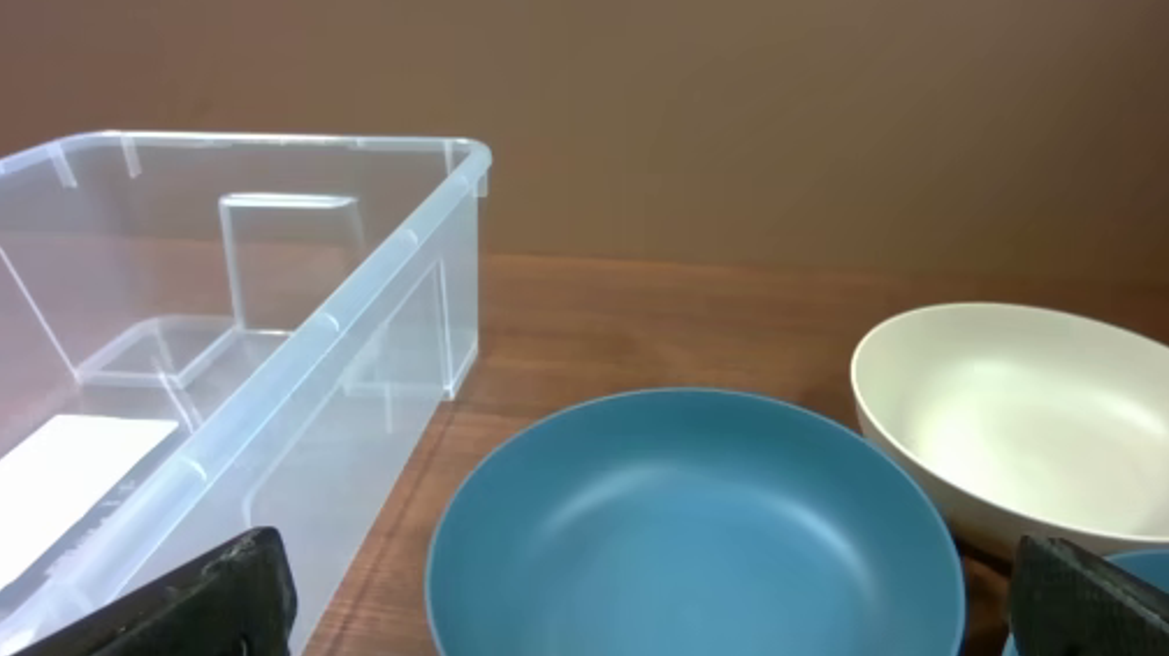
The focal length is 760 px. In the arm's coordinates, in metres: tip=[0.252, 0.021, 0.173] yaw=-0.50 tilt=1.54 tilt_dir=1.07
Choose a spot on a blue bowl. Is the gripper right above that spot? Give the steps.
Blue bowl: pixel (694, 559)
Spot straight below the gripper: below the image
Error right in the image ≈ 0.012 m
Error up in the image ≈ 0.173 m
Image right, in the arm's axes = (cos(yaw), sin(yaw)) = (cos(-0.50), sin(-0.50)) = (0.878, -0.479)
Image up, in the arm's axes = (-sin(yaw), cos(yaw)) = (0.479, 0.878)
Move = error right × image right + error up × image up = 0.012 × (0.878, -0.479) + 0.173 × (0.479, 0.878) = (0.093, 0.146) m
New position = tip + move = (0.252, 0.021) + (0.093, 0.146) = (0.345, 0.167) m
Length of the move = √(0.093² + 0.146²) = 0.173 m
Lined up (within 0.02 m)? 0.173 ≥ 0.02, so no
